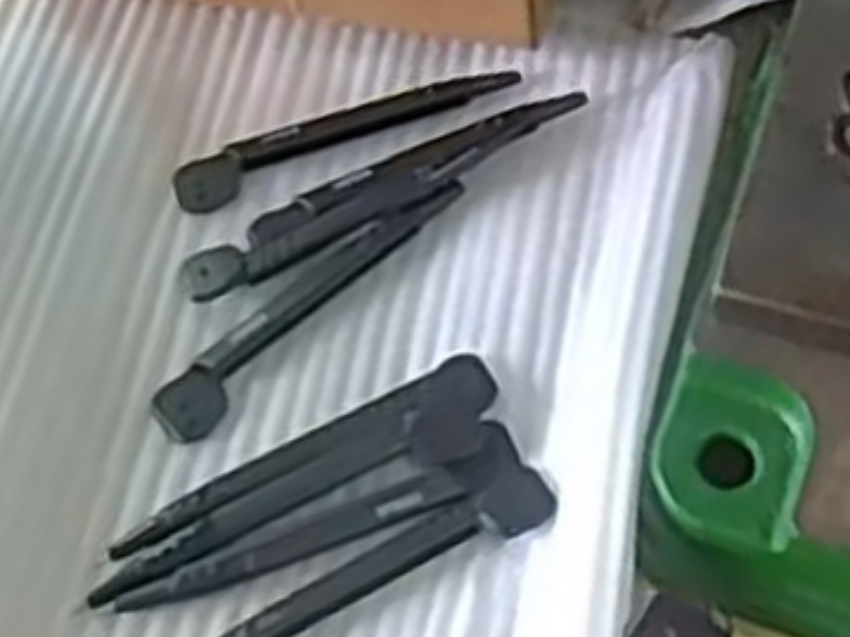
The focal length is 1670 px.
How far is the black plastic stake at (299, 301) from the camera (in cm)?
43.5
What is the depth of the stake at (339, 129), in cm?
46.6
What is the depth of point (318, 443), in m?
0.405
